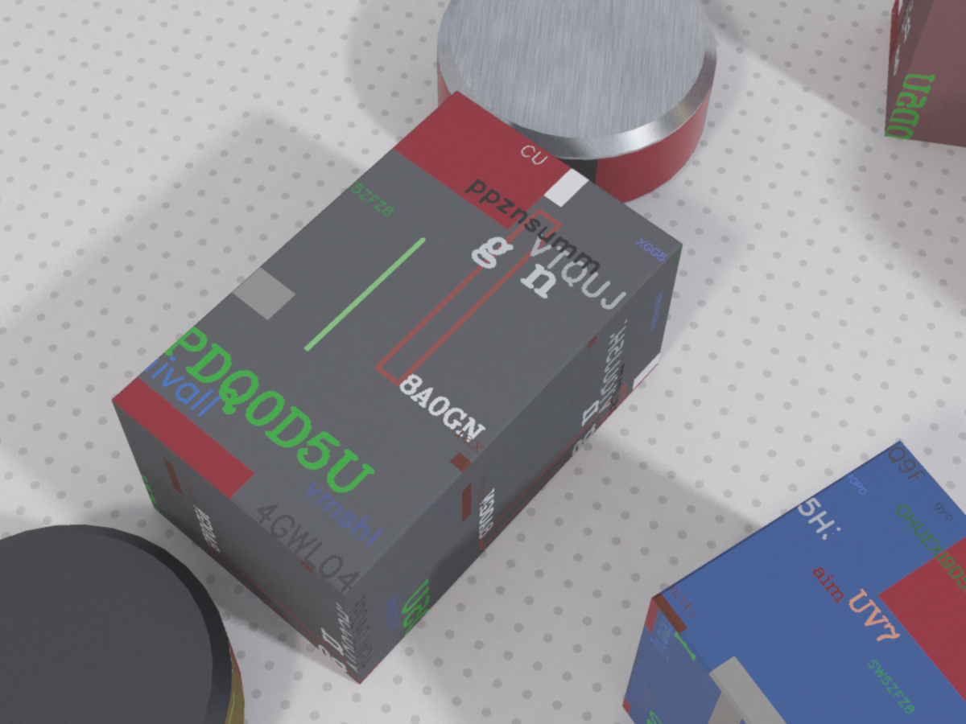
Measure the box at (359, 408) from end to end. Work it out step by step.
Physical size ≈ 14.0 cm
Opposite edges: (217, 561), (578, 173)
Size in pixels = √((578 − 217)² + (561 − 173)²) = 530 px
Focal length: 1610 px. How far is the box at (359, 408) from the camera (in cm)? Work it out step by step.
Distance = focal length × physical size ÷ size in pixels = 1610 × 14.0 ÷ 530 = 42.5 cm
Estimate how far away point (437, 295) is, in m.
0.404
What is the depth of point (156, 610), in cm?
39.1
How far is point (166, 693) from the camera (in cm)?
38.1
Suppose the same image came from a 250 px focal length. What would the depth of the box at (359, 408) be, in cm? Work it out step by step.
Distance = focal length × physical size ÷ size in pixels = 250 × 14.0 ÷ 530 = 6.6 cm
